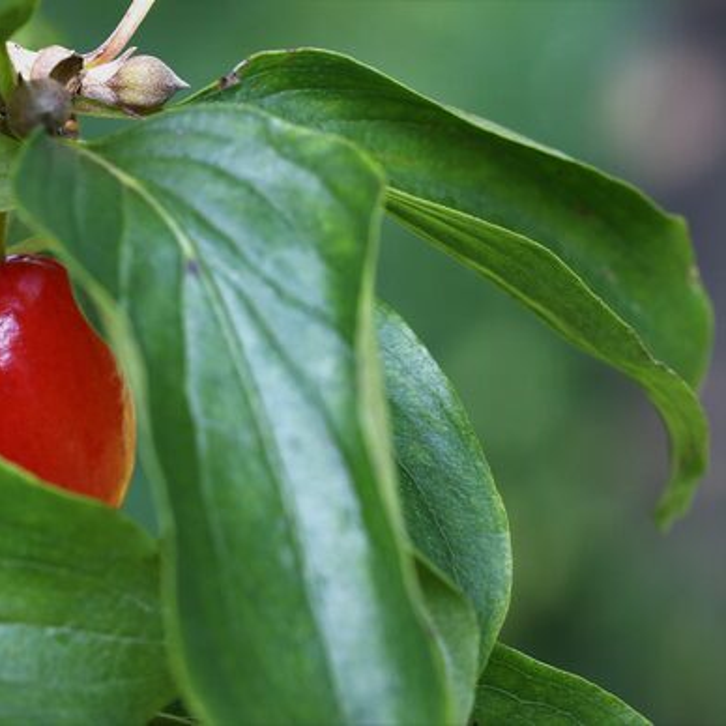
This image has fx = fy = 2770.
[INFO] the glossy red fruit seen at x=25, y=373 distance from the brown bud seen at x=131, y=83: 1.8 centimeters
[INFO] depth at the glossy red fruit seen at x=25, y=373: 15.9 centimeters
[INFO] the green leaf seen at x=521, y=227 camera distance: 16.6 centimeters
